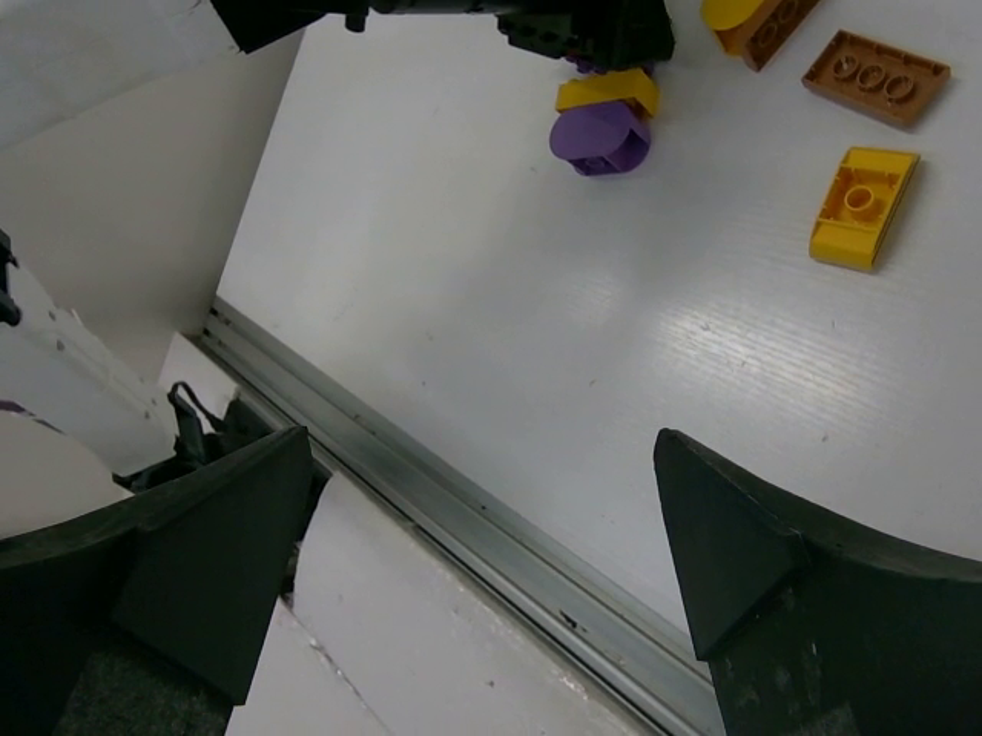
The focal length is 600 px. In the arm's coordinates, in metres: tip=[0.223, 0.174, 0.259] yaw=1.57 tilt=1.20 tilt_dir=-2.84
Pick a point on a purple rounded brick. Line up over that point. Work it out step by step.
Purple rounded brick: at (602, 138)
Where the gripper would land: (764, 475)
Error right in the picture ≈ -0.071 m
Error up in the picture ≈ 0.219 m
Picture right, in the arm's axes = (cos(yaw), sin(yaw)) = (cos(1.57), sin(1.57)) = (0.001, 1.000)
Picture up, in the arm's axes = (-sin(yaw), cos(yaw)) = (-1.000, 0.001)
Move = error right × picture right + error up × picture up = -0.071 × (0.001, 1.000) + 0.219 × (-1.000, 0.001) = (-0.219, -0.071) m
Target = tip + move = (0.223, 0.174) + (-0.219, -0.071) = (0.004, 0.103) m
Distance to move = √((-0.219)² + (-0.071)²) = 0.230 m
Already lined up (within 0.02 m)? 0.230 ≥ 0.02, so no
